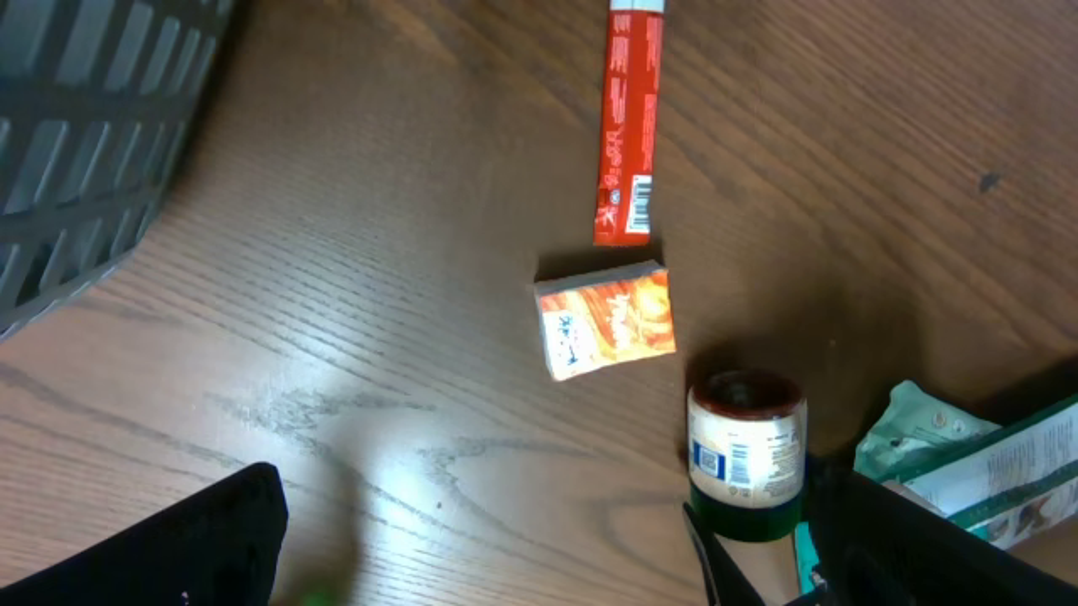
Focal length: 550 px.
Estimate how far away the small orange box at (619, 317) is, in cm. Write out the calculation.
Physical size: about 7.2 cm
Endpoints: (542, 332), (670, 308)
Size in the image = sqrt((670 - 542)^2 + (332 - 308)^2) = 130 px
Depth = focal length * physical size / size in the image = 550 * 7.2 / 130 = 30.5 cm
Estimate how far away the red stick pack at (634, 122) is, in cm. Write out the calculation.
Physical size: about 2.9 cm
Endpoints: (603, 121), (655, 124)
Size in the image = sqrt((655 - 603)^2 + (124 - 121)^2) = 52 px
Depth = focal length * physical size / size in the image = 550 * 2.9 / 52 = 30.7 cm
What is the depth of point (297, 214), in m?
0.286
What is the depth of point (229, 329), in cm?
29.5
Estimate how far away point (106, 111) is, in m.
0.170
